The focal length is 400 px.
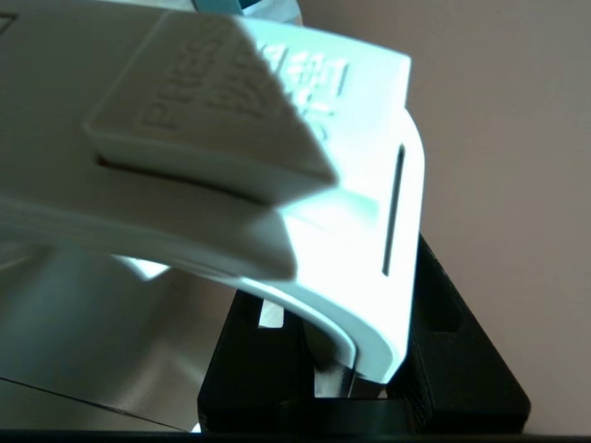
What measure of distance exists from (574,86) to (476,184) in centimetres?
14.3

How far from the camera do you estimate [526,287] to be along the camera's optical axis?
507mm

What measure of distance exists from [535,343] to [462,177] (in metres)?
0.287

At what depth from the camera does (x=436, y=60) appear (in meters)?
0.404

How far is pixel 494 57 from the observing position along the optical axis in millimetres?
371

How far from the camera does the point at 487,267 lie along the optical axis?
523mm

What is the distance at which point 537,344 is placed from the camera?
1.816 feet

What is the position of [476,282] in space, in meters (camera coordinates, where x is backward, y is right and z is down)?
(-0.552, 0.258, 0.087)

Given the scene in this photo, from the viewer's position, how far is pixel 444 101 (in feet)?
1.391

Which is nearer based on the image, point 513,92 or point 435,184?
point 513,92

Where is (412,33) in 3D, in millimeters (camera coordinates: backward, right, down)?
(-402, 121, -194)

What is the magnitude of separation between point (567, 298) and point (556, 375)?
168 millimetres

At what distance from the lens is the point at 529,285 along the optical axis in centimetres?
50.2

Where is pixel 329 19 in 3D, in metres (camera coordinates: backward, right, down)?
(-0.446, 0.039, -0.229)

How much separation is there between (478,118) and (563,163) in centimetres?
9.7

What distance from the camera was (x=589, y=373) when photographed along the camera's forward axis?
53.2 cm

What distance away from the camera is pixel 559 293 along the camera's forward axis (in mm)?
482

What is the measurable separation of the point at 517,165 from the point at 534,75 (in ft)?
0.321

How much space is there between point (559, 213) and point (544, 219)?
18mm

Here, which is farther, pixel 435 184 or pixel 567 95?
pixel 435 184

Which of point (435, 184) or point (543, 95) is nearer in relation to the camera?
point (543, 95)
